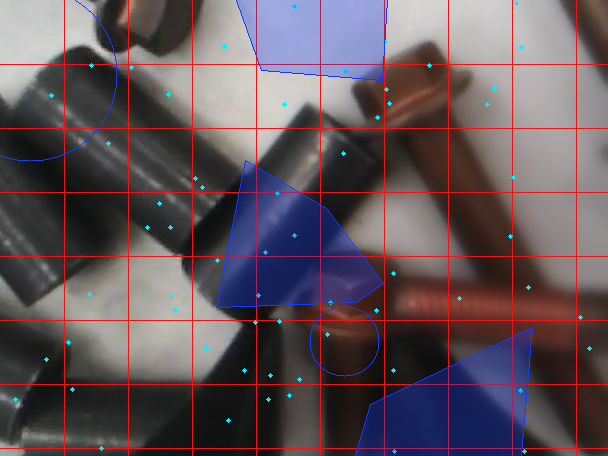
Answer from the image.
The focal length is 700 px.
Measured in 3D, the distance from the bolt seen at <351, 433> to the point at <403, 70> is 2.3 in.
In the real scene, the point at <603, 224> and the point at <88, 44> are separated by 3.6 in, point to point.
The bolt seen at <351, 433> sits 4.6 in from the camera.
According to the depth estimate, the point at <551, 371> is 4.4 in from the camera.
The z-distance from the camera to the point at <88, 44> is 4.6 in.
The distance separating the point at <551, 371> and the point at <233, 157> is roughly 2.5 in.
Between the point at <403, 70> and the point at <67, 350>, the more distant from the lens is the point at <67, 350>.
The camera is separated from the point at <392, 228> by 4.7 in.
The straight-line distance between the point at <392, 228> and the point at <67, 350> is 2.3 in.
